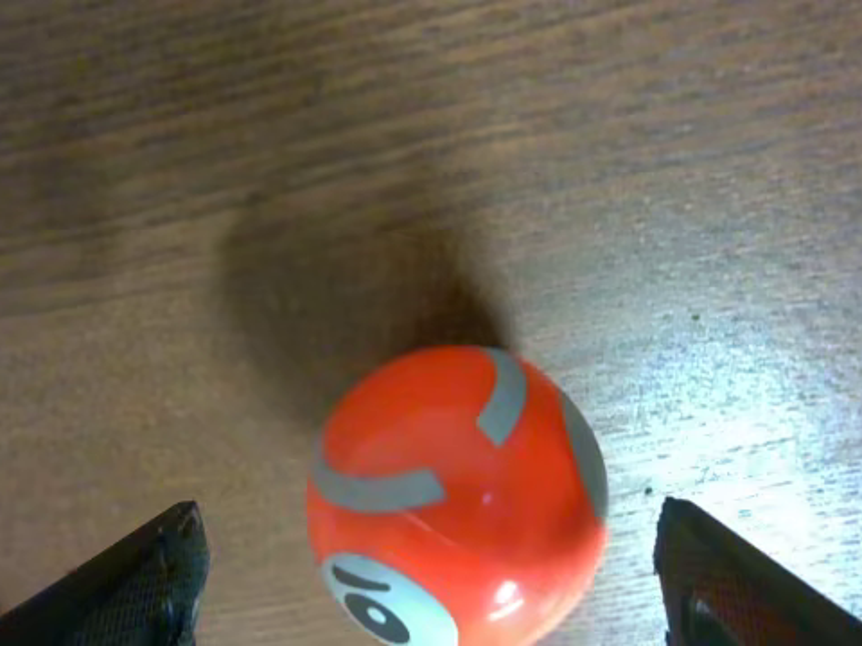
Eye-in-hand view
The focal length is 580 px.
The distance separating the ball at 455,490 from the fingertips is 1.0 centimeters.
